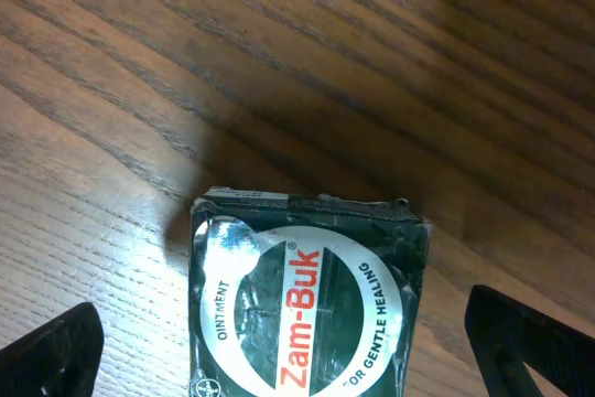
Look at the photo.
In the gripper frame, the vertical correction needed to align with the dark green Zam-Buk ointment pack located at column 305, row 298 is 0.8 centimetres up.
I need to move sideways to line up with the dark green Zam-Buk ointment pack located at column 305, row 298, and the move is 0.8 centimetres right.
